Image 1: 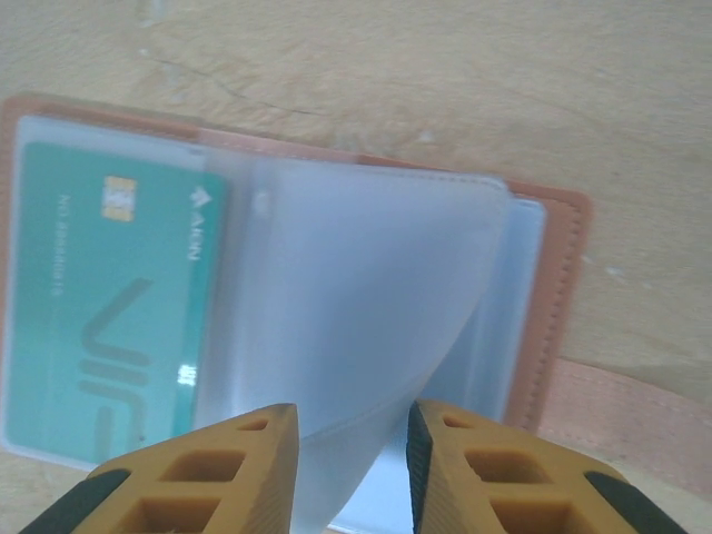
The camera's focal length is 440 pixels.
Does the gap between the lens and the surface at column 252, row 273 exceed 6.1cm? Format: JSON {"estimate": true}
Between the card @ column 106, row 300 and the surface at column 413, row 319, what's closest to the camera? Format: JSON {"estimate": "surface at column 413, row 319"}
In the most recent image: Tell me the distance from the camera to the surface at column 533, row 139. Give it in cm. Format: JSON {"estimate_cm": 10.8}
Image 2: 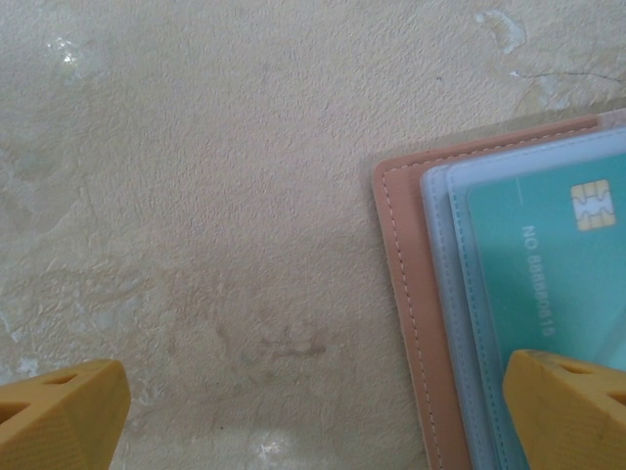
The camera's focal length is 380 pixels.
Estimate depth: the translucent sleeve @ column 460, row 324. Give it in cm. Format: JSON {"estimate_cm": 10.3}
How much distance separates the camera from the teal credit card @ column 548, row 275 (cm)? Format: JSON {"estimate_cm": 9.2}
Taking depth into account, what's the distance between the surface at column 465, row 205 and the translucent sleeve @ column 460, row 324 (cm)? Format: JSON {"estimate_cm": 3.2}
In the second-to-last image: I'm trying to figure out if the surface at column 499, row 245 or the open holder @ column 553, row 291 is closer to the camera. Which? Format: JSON {"estimate": "surface at column 499, row 245"}
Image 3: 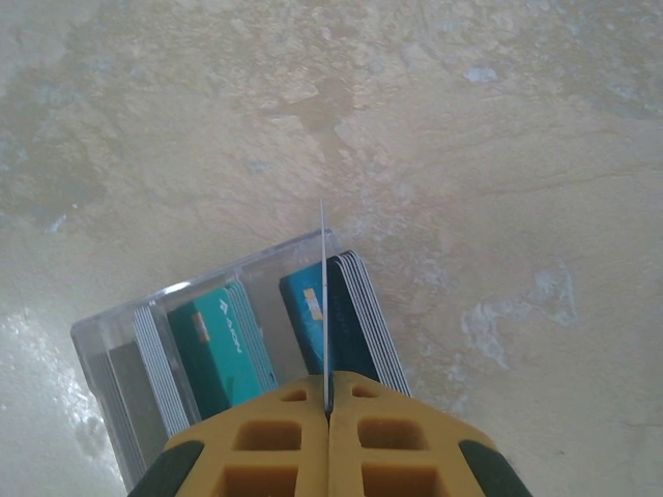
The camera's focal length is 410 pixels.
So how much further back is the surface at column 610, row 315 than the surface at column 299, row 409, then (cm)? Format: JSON {"estimate_cm": 12.0}
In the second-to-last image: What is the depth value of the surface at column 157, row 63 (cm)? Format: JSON {"estimate_cm": 11.2}
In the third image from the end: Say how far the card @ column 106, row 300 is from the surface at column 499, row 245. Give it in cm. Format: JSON {"estimate_cm": 9.9}
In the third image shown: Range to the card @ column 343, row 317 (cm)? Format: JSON {"estimate_cm": 12.6}
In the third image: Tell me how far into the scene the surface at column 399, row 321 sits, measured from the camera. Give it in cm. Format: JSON {"estimate_cm": 19.2}
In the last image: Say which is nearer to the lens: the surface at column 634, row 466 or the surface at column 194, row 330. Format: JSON {"estimate": "surface at column 194, row 330"}
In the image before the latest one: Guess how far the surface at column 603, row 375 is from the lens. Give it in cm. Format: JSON {"estimate_cm": 7.5}
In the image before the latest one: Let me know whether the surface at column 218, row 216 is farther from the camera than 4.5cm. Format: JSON {"estimate": true}
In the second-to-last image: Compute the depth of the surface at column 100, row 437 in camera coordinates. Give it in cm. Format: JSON {"estimate_cm": 8.4}
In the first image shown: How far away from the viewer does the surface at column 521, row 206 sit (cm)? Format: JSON {"estimate_cm": 10.0}
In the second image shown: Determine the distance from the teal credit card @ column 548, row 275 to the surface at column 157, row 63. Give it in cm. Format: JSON {"estimate_cm": 12.1}
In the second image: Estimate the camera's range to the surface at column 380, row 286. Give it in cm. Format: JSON {"estimate_cm": 10.6}
